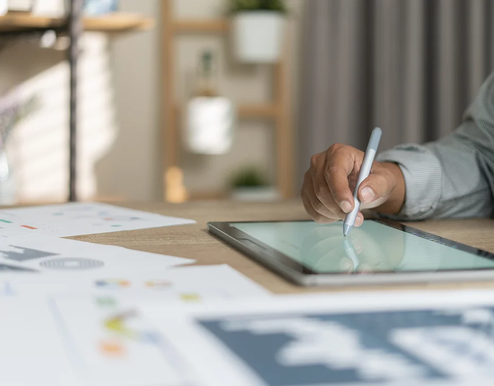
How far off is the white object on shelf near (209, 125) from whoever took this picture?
239.5 cm
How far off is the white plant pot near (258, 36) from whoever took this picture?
240.9 cm
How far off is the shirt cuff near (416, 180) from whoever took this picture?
130.1 cm
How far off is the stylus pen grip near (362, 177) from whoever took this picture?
118.9 cm
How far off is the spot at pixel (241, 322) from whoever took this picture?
91.6 cm
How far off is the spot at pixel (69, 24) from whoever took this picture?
212.5 cm
